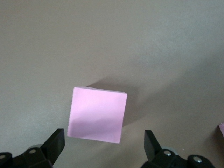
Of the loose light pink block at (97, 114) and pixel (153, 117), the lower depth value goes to the loose light pink block at (97, 114).
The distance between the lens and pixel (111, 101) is 15.8 cm.
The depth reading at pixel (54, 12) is 22.0 cm.
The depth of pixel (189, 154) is 21.3 cm.
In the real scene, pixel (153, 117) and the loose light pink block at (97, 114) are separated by 10.1 cm, point to point.
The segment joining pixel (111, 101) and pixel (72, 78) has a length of 9.3 cm.
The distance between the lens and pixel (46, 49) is 22.0 cm.
